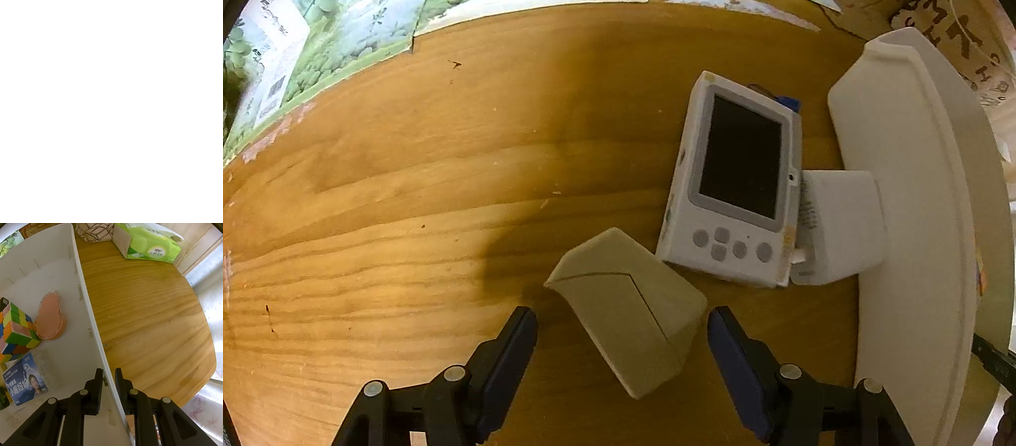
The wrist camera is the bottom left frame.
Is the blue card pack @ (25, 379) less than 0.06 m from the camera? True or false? false
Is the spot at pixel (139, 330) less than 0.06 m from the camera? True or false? false
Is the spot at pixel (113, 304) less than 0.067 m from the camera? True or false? false
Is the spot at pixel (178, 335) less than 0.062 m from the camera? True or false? false
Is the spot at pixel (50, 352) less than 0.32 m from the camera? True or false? true
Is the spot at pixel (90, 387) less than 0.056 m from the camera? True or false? false
